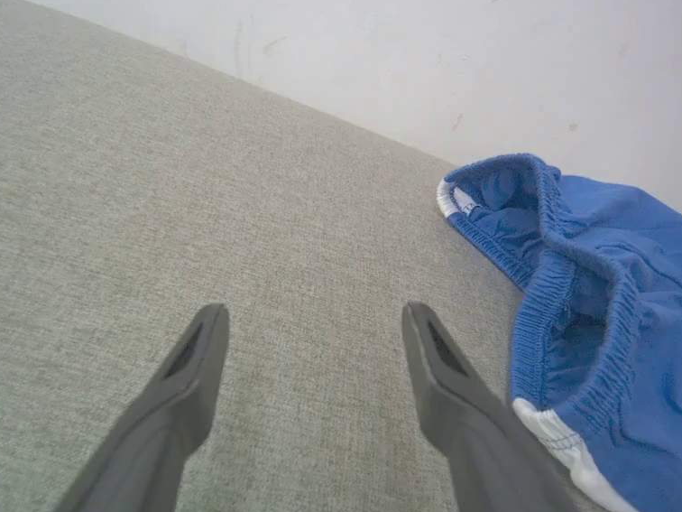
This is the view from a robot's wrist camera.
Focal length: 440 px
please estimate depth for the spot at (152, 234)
The distance between the lens and the spot at (152, 234) is 183mm.
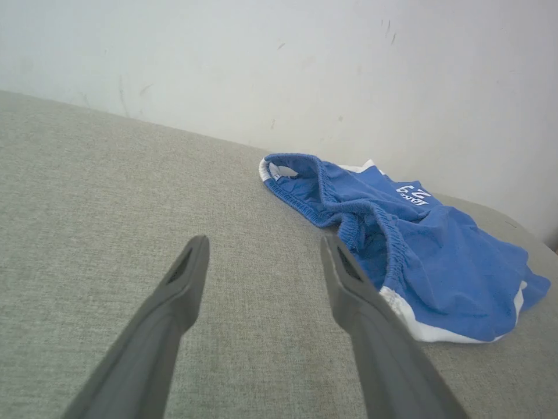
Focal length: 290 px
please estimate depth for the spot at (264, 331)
The distance between the lens and the spot at (264, 331) is 174mm.
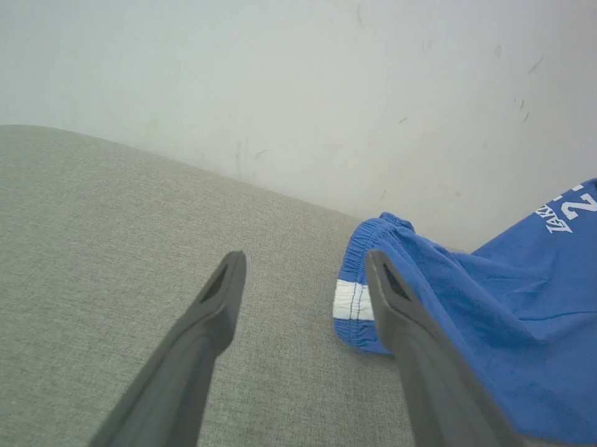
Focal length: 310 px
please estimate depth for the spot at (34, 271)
The distance between the lens and the spot at (34, 271) is 199mm.
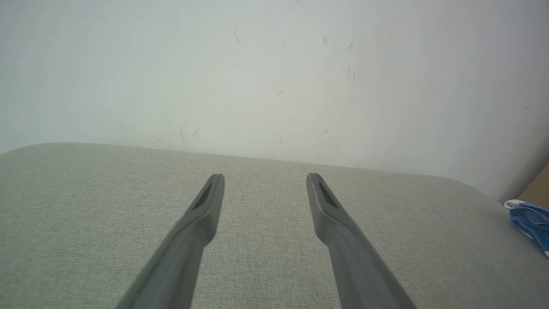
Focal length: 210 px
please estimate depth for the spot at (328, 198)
The distance between the lens and the spot at (328, 198) is 86mm.
